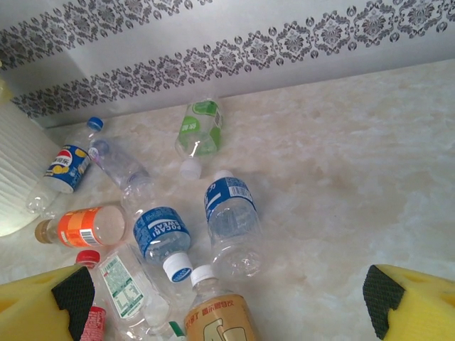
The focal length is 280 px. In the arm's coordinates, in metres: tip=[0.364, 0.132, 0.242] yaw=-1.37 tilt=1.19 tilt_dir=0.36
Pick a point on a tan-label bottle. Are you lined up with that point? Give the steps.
Tan-label bottle: at (217, 320)
Spot straight below the gripper: below the image
Error right in the image ≈ -0.075 m
Error up in the image ≈ 0.028 m
Image right, in the arm's axes = (cos(yaw), sin(yaw)) = (cos(-1.37), sin(-1.37)) = (0.199, -0.980)
Image up, in the arm's axes = (-sin(yaw), cos(yaw)) = (0.980, 0.199)
Move = error right * image right + error up * image up = -0.075 * (0.199, -0.980) + 0.028 * (0.980, 0.199) = (0.013, 0.079) m
Target = tip + move = (0.364, 0.132) + (0.013, 0.079) = (0.377, 0.211) m
Distance to move = sqrt(0.013^2 + 0.079^2) = 0.080 m
Lined up (within 0.02 m)? 0.080 >= 0.02, so no
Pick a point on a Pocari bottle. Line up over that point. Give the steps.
Pocari bottle: at (162, 237)
Spot straight below the gripper: below the image
Error right in the image ≈ -0.149 m
Error up in the image ≈ 0.126 m
Image right, in the arm's axes = (cos(yaw), sin(yaw)) = (cos(-1.37), sin(-1.37)) = (0.199, -0.980)
Image up, in the arm's axes = (-sin(yaw), cos(yaw)) = (0.980, 0.199)
Move = error right * image right + error up * image up = -0.149 * (0.199, -0.980) + 0.126 * (0.980, 0.199) = (0.094, 0.171) m
Target = tip + move = (0.364, 0.132) + (0.094, 0.171) = (0.458, 0.303) m
Distance to move = sqrt(0.094^2 + 0.171^2) = 0.195 m
Lined up before the move (within 0.02 m)? 0.195 >= 0.02, so no
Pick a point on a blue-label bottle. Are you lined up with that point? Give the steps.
Blue-label bottle: at (231, 213)
Spot straight below the gripper: below the image
Error right in the image ≈ -0.057 m
Error up in the image ≈ 0.134 m
Image right, in the arm's axes = (cos(yaw), sin(yaw)) = (cos(-1.37), sin(-1.37)) = (0.199, -0.980)
Image up, in the arm's axes = (-sin(yaw), cos(yaw)) = (0.980, 0.199)
Move = error right * image right + error up * image up = -0.057 * (0.199, -0.980) + 0.134 * (0.980, 0.199) = (0.120, 0.083) m
Target = tip + move = (0.364, 0.132) + (0.120, 0.083) = (0.484, 0.215) m
Distance to move = sqrt(0.120^2 + 0.083^2) = 0.146 m
Lined up (within 0.02 m)? 0.146 >= 0.02, so no
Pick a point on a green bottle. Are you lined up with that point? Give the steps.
Green bottle: at (199, 128)
Spot straight below the gripper: below the image
Error right in the image ≈ -0.109 m
Error up in the image ≈ 0.303 m
Image right, in the arm's axes = (cos(yaw), sin(yaw)) = (cos(-1.37), sin(-1.37)) = (0.199, -0.980)
Image up, in the arm's axes = (-sin(yaw), cos(yaw)) = (0.980, 0.199)
Move = error right * image right + error up * image up = -0.109 * (0.199, -0.980) + 0.303 * (0.980, 0.199) = (0.275, 0.167) m
Target = tip + move = (0.364, 0.132) + (0.275, 0.167) = (0.639, 0.299) m
Distance to move = sqrt(0.275^2 + 0.167^2) = 0.322 m
Lined up (within 0.02 m)? 0.322 >= 0.02, so no
